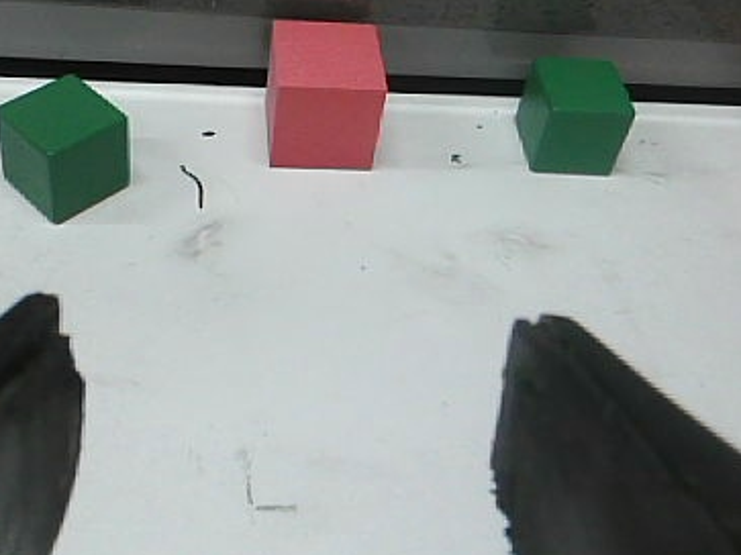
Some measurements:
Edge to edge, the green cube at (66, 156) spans 7 cm.
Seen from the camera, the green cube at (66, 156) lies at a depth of 49 cm.
